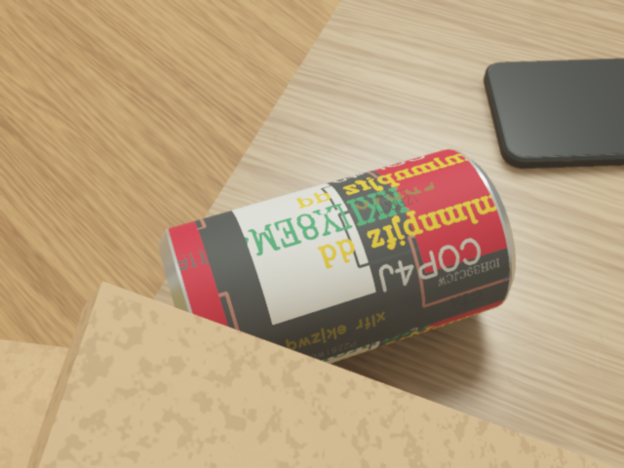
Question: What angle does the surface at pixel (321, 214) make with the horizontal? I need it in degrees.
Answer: 8

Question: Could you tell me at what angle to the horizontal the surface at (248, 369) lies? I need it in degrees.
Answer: 31

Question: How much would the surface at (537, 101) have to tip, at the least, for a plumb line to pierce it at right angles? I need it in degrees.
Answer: 0

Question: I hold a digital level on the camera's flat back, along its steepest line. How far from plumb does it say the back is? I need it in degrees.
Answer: 56

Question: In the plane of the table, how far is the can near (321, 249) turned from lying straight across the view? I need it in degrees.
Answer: 19

